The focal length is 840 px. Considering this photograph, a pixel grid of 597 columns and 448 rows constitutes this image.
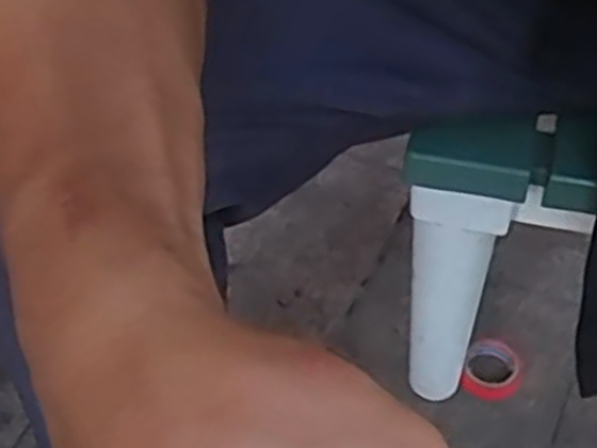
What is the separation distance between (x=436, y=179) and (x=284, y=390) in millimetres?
369

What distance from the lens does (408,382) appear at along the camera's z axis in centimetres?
72.3

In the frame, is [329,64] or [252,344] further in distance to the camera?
[329,64]

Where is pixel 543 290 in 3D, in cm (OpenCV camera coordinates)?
(22.9, 6.3, 79.7)

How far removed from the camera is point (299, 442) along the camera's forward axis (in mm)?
151

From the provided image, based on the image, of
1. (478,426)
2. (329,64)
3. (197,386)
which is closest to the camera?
(197,386)

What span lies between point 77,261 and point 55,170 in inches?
0.99

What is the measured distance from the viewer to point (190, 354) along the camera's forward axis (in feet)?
0.510

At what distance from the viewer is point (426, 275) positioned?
592 mm

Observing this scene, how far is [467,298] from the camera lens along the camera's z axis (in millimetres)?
598

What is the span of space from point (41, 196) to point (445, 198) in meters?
0.374

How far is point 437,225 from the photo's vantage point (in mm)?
545

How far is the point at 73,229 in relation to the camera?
0.563 feet

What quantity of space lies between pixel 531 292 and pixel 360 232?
0.172 meters

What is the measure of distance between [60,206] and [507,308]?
0.657m

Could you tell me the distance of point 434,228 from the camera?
0.550 m

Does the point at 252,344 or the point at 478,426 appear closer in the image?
the point at 252,344

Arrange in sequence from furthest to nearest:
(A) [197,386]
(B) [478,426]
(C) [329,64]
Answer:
(B) [478,426], (C) [329,64], (A) [197,386]

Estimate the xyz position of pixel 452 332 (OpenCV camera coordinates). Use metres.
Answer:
(0.116, 0.081, 0.637)

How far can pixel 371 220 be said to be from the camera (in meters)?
0.849

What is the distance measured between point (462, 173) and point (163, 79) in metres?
0.307

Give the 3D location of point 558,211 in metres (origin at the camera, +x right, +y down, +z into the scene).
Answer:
(0.154, -0.007, 0.505)
